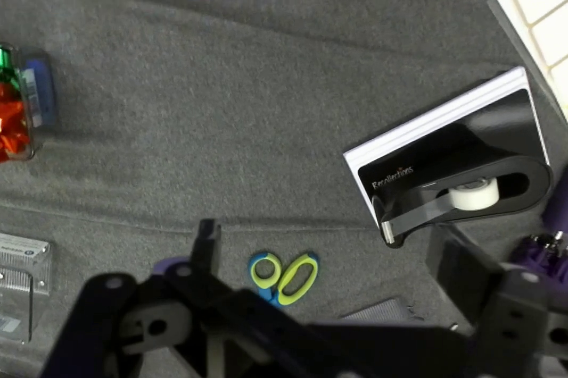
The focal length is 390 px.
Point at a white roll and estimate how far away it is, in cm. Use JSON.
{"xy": [474, 195], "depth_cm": 38.0}
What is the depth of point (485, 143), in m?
0.432
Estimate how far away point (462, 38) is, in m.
0.403
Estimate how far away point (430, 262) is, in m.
0.162
